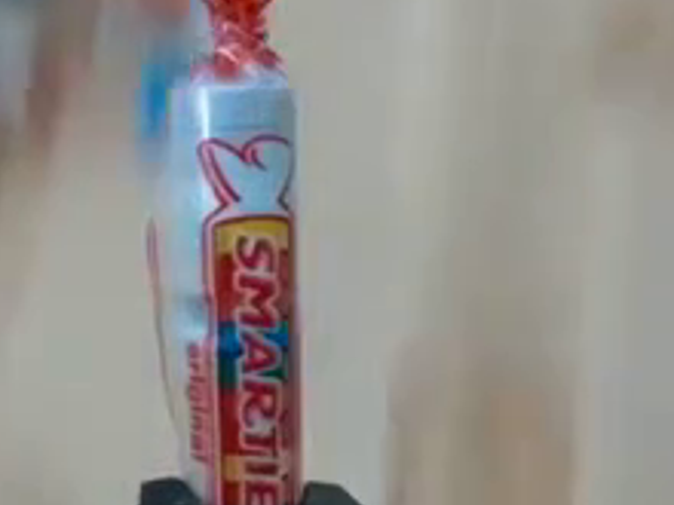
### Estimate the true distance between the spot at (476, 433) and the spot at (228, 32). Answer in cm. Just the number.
15.2

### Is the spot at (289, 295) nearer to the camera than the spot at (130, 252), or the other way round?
spot at (289, 295)

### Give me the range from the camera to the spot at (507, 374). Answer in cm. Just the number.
23.9

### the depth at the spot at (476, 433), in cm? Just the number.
23.0

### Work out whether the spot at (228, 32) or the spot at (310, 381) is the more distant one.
spot at (310, 381)

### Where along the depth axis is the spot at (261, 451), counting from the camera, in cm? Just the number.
9.6

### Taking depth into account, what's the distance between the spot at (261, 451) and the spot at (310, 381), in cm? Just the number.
13.1

